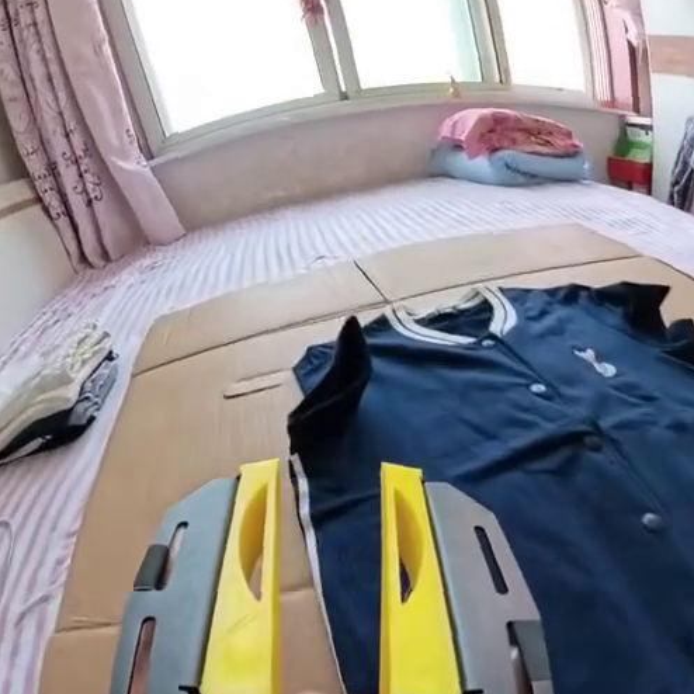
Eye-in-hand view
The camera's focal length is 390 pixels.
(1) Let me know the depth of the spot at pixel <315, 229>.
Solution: 154.1 centimetres
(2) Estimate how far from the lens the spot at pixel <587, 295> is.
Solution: 69.2 centimetres
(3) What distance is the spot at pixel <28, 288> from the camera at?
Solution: 142.1 centimetres
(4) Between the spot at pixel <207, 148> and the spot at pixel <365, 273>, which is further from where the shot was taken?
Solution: The spot at pixel <207, 148>
